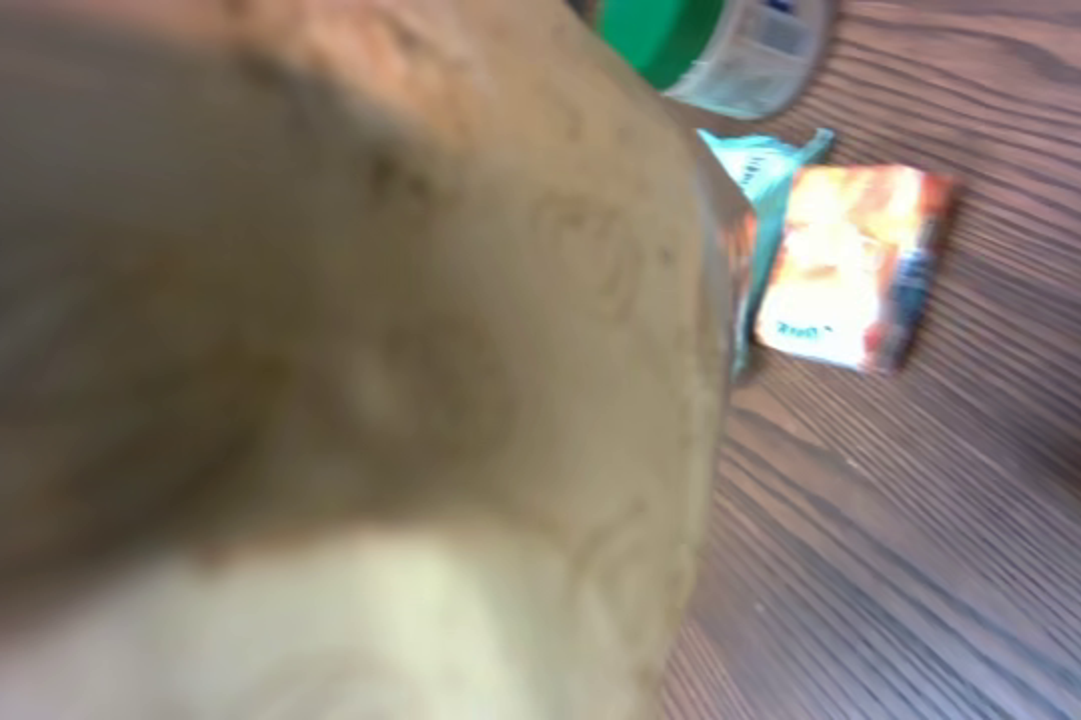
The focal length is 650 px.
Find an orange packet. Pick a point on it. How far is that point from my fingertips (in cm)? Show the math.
Where the fingertips would meet: pixel (465, 595), depth: about 9.5 cm
Orange packet: pixel (847, 289), depth: about 23.9 cm
Forward = object depth - fingertip depth = 23.9 - 9.5 = 14.4 cm
Right of the fingertips: about 14.1 cm
Down from the fingertips: about -6.0 cm
Distance = sqrt(forward^2 + right^2 + down^2) = sqrt(14.4^2 + 14.1^2 + (-6.0)^2) = 21.0 cm
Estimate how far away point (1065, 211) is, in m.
0.20
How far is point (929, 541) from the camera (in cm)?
22.8
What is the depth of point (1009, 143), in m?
0.22
